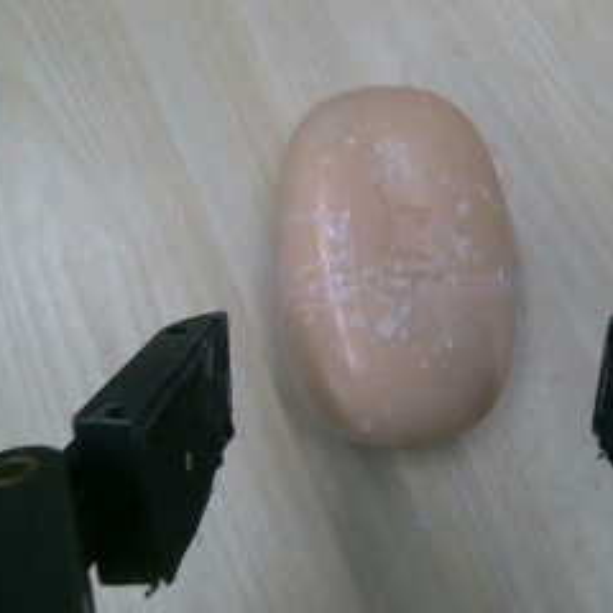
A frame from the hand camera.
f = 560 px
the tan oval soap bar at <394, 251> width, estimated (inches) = 2.2
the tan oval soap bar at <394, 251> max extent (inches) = 3.4
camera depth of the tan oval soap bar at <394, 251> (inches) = 4.9
